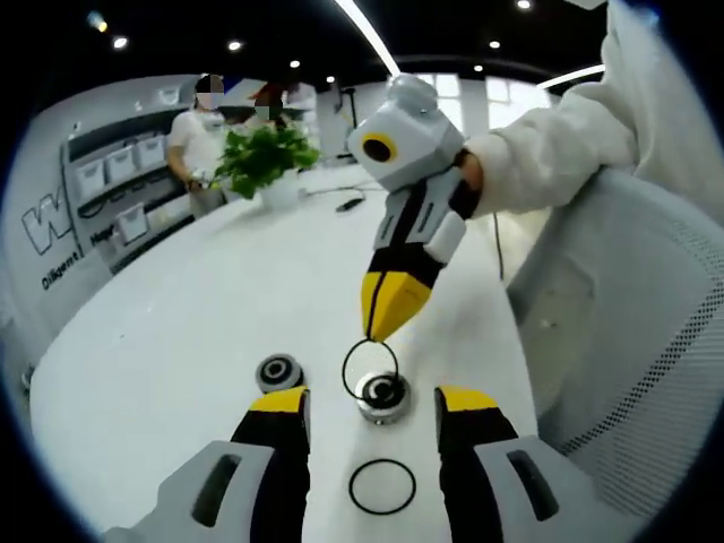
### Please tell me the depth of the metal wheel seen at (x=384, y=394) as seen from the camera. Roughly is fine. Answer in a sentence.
Along the camera's viewing axis, the metal wheel seen at (x=384, y=394) is 16 cm out.

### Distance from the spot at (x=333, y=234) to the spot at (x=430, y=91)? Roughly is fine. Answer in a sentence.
The vector from the spot at (x=430, y=91) to the spot at (x=333, y=234) has a length of 38 cm.

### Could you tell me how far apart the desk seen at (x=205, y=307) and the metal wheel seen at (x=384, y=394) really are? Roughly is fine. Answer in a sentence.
The Euclidean distance from the desk seen at (x=205, y=307) to the metal wheel seen at (x=384, y=394) measures 31 cm.

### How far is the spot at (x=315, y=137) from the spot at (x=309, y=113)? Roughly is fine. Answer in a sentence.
The 3D distance between the spot at (x=315, y=137) and the spot at (x=309, y=113) comes to 50 cm.

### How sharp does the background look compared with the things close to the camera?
The background looks softer and blurrier than the nearby objects.

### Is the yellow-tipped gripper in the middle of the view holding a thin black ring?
Yes, a thin black ring hangs from its yellow tip.

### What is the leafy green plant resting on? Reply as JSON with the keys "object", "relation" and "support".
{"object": "leafy green plant", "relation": "on", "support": "white table"}

